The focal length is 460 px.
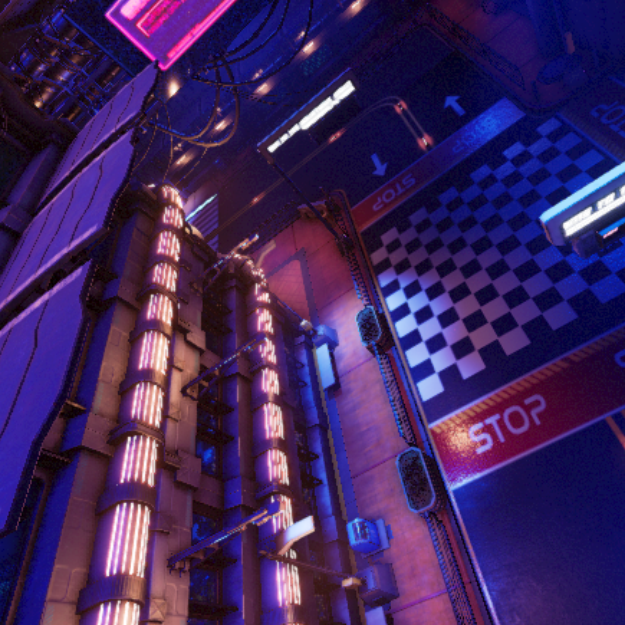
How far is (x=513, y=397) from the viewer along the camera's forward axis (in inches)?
601

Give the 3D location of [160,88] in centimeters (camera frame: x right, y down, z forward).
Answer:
(-620, -920, 2116)

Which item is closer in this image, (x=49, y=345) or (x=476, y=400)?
(x=49, y=345)

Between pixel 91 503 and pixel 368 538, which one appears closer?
pixel 91 503

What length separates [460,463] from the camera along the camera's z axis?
595 inches

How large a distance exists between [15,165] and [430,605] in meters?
18.0

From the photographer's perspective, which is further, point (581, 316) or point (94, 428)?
point (581, 316)

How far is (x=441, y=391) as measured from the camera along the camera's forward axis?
17.3 meters

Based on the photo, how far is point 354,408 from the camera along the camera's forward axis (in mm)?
19390

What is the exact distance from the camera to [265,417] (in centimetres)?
1537

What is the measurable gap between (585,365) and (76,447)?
578 inches

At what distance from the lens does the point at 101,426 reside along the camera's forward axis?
10719mm

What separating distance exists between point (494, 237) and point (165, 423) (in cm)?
1552

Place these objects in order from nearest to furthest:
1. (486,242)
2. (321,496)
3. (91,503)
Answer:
1. (91,503)
2. (321,496)
3. (486,242)

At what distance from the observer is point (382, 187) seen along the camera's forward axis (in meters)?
28.1

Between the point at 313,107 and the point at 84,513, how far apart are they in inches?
720

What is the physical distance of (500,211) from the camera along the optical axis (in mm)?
20779

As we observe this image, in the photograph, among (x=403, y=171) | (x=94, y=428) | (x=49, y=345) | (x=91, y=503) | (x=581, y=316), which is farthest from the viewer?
(x=403, y=171)

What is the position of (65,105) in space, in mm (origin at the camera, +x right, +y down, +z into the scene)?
(-10119, -8442, 21473)

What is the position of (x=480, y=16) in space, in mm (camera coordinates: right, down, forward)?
(11390, -19569, 31900)

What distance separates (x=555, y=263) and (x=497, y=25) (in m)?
20.5

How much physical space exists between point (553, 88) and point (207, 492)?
24.3m

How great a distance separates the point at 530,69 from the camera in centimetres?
2507
